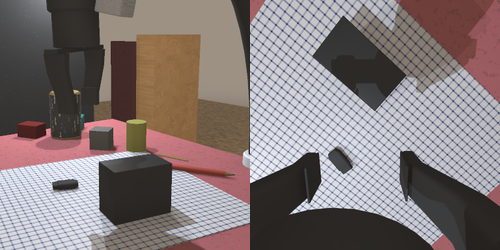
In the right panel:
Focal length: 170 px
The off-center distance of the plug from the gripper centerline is 4 cm left.
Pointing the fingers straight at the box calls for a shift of 0 cm left and 8 cm up.
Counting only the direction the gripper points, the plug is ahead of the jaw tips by 13 cm.
